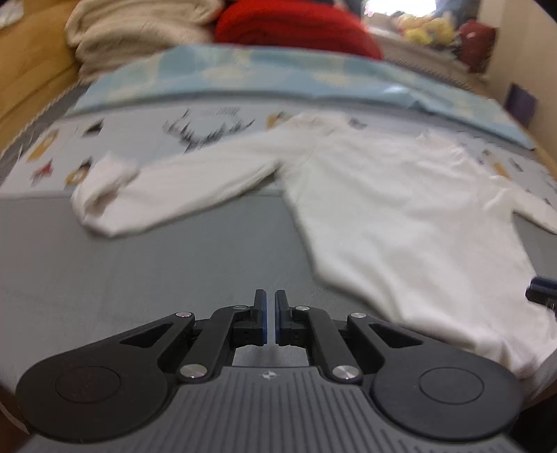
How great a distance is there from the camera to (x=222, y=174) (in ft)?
1.24

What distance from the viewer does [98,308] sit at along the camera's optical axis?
235mm

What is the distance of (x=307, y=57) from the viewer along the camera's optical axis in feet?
2.19

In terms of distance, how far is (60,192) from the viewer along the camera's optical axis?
0.34 metres

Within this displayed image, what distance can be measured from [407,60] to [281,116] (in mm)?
1153

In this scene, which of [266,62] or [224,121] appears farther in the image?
[266,62]

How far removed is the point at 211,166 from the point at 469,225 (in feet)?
1.41

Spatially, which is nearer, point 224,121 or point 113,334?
point 113,334

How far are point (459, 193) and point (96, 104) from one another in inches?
35.81

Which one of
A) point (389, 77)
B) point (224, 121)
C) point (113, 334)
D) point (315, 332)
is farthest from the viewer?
point (389, 77)

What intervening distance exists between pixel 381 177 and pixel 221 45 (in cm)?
65.1

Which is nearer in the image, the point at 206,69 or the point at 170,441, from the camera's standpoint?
the point at 170,441

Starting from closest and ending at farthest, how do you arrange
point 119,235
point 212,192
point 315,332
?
point 315,332 → point 119,235 → point 212,192

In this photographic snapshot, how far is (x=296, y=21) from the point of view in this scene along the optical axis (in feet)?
1.95

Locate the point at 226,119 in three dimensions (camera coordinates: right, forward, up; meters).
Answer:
(-0.093, 0.487, 0.231)

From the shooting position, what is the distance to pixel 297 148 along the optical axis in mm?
416

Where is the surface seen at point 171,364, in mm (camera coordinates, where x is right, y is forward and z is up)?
(-31, 69, -40)

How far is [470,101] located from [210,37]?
3.416ft

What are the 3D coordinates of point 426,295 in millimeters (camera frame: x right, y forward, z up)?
(177, 257, -70)

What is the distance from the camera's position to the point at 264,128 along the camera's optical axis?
46.9 cm

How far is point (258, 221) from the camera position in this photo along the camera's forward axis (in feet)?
1.07

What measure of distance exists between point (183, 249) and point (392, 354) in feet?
0.88

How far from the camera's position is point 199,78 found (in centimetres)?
59.0
